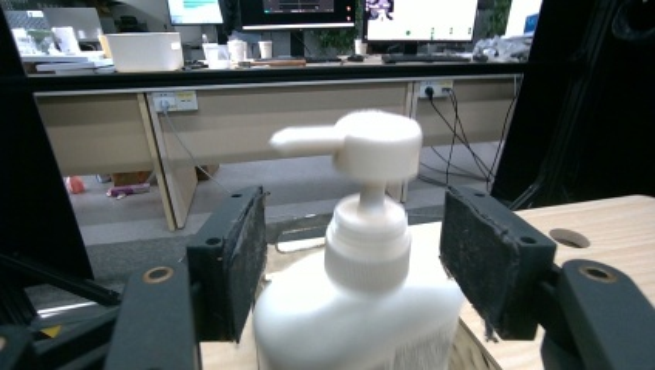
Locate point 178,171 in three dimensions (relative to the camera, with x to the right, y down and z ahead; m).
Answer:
(-0.722, -0.063, 1.634)

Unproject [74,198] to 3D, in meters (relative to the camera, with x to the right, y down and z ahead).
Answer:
(-1.475, 0.078, 1.948)

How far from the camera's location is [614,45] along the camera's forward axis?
3.686 feet

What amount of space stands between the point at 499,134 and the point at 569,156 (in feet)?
1.595

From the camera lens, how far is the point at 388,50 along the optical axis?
1.814 metres

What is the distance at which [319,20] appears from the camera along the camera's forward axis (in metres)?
1.734

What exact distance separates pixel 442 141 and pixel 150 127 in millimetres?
1384

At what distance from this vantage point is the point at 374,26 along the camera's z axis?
1.715m

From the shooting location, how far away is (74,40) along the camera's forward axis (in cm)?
148.9

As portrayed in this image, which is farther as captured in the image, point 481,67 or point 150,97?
point 150,97

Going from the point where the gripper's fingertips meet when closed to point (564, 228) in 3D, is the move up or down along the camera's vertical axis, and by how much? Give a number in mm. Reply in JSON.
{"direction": "down", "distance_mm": 61}

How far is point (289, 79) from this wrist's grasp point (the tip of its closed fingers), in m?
0.966

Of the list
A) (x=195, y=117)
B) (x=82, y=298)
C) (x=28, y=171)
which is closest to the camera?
(x=28, y=171)

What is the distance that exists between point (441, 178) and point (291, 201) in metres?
0.942

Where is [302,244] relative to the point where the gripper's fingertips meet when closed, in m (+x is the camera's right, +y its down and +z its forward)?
(-0.040, 0.067, 0.303)

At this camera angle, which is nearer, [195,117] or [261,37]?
[195,117]

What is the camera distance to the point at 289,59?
5.434 feet

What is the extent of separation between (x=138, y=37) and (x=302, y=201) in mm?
1108

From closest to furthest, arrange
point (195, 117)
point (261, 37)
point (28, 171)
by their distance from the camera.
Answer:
point (28, 171)
point (195, 117)
point (261, 37)

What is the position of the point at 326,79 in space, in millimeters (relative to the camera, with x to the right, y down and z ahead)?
(3, -324, 1026)

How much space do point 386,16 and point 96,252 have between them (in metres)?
1.789

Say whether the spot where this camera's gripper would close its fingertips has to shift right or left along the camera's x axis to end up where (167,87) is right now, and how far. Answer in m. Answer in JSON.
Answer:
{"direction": "left", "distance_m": 0.454}

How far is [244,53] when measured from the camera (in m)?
1.707

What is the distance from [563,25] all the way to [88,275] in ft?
6.183

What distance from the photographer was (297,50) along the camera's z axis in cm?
186.4

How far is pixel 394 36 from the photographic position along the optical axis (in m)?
1.746

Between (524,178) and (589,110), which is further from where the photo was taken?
(524,178)
